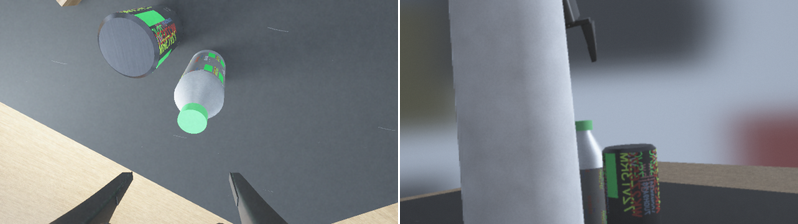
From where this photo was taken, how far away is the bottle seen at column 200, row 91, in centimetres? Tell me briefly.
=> That's 19.3 cm.
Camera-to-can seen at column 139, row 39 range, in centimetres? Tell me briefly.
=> Around 17.5 cm.
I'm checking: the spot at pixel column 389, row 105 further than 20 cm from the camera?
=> yes
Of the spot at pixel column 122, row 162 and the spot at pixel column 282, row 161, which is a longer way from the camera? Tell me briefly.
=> That would be the spot at pixel column 122, row 162.
